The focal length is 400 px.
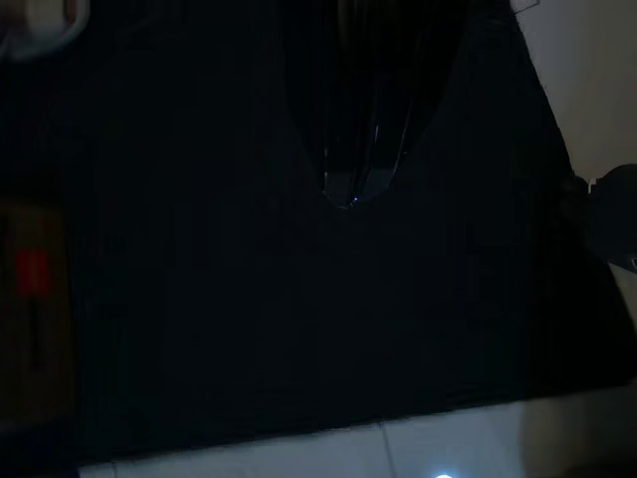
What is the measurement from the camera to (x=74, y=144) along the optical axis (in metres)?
0.795

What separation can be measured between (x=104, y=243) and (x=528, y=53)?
2.581 feet

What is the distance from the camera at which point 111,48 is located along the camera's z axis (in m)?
0.807

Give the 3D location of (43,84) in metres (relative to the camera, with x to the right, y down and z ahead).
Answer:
(-0.591, -0.341, 0.836)

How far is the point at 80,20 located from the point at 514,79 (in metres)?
0.866

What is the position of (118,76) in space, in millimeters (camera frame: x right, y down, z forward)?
(-407, -340, 793)

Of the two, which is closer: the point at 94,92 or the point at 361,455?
the point at 361,455

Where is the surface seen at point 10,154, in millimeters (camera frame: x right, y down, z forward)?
(-662, -190, 836)

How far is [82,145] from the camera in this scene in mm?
789

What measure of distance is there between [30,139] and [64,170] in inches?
4.81

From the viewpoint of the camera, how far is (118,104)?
0.781 meters

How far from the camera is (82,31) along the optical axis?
82.5 cm

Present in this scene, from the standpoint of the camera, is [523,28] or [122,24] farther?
[122,24]

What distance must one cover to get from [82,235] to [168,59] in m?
0.386

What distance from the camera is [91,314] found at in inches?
29.00

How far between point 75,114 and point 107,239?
28.1cm

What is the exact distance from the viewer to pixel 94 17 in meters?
0.822

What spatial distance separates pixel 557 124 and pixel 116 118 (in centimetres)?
77.4

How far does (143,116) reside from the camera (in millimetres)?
757

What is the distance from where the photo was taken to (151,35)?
2.596ft
